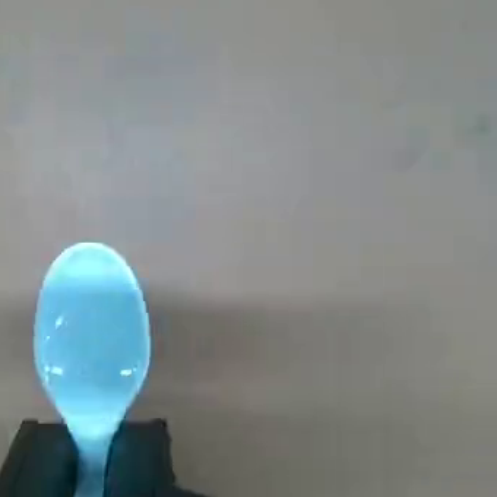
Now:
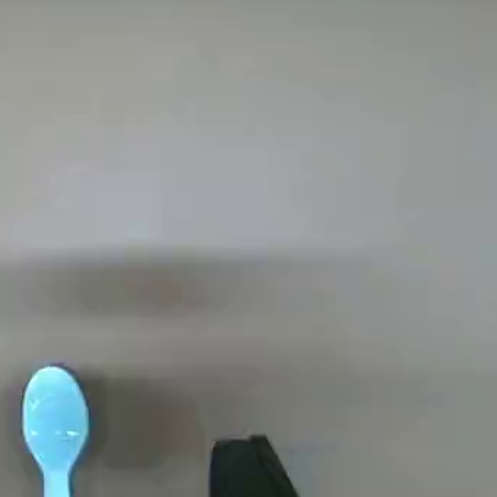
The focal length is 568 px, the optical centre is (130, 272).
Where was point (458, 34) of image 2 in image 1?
out of view
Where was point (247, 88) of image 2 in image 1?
out of view
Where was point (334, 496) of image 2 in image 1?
[208, 106]
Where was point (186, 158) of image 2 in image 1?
out of view
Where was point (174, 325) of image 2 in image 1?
out of view
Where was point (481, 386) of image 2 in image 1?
out of view
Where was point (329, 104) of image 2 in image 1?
out of view
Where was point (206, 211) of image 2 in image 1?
out of view
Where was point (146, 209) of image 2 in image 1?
out of view
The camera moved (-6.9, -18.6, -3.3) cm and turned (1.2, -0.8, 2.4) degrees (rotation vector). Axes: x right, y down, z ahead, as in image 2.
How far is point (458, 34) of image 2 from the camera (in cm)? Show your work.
Same point in image 1: out of view, so can't triangulate
Depth by eye ≈ 27.3 cm
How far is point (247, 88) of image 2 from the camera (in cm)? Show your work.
Same point in image 1: out of view, so can't triangulate
Depth by eye ≈ 27.7 cm
